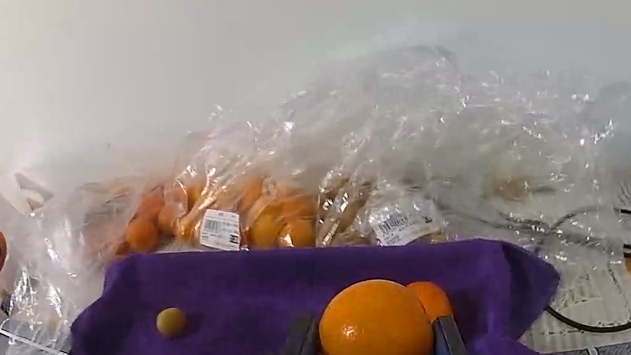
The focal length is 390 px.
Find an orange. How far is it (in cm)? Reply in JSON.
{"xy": [375, 332], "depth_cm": 10.3}
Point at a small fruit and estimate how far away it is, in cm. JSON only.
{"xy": [171, 321], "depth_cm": 27.3}
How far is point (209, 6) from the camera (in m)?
0.333
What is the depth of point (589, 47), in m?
0.306
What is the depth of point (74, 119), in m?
0.429
